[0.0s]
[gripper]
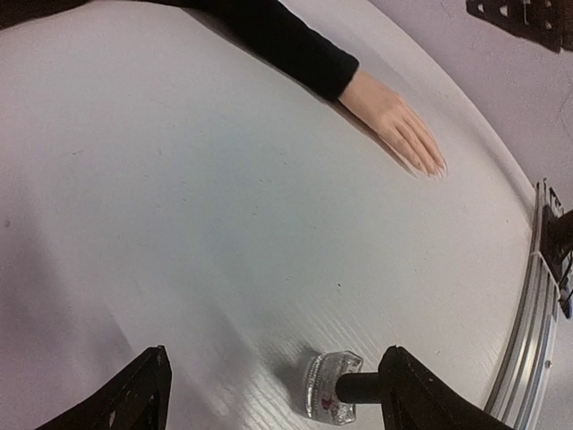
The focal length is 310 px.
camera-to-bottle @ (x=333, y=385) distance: 13.8 cm.
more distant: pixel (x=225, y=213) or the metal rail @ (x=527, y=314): The metal rail @ (x=527, y=314).
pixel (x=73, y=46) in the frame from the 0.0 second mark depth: 20.2 cm.
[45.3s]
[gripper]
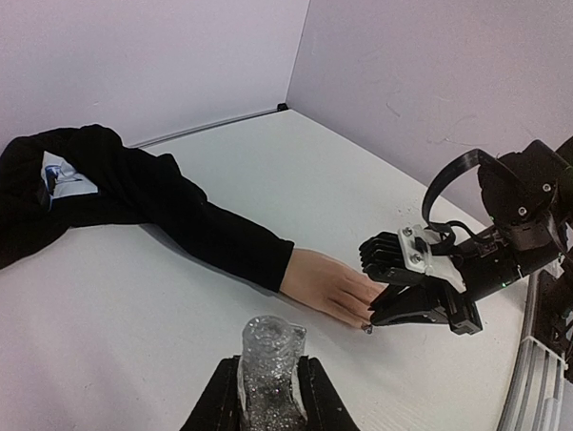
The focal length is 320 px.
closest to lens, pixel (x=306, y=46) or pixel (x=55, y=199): Pixel (x=55, y=199).
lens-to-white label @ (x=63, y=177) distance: 37.8 cm.
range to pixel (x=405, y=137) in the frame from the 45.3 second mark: 71.4 cm.
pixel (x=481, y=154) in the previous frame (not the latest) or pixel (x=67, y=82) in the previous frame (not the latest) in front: Pixel (x=67, y=82) in the previous frame (not the latest).
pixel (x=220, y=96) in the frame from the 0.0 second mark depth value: 23.8 cm.
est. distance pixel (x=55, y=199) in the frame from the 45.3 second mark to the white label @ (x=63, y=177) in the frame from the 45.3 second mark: 3.6 cm.
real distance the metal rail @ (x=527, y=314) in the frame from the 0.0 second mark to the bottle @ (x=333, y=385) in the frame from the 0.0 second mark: 30.7 cm.
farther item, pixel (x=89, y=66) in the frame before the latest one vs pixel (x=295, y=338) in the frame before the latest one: Pixel (x=89, y=66) in the frame before the latest one.
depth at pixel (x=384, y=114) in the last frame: 72.5 cm.
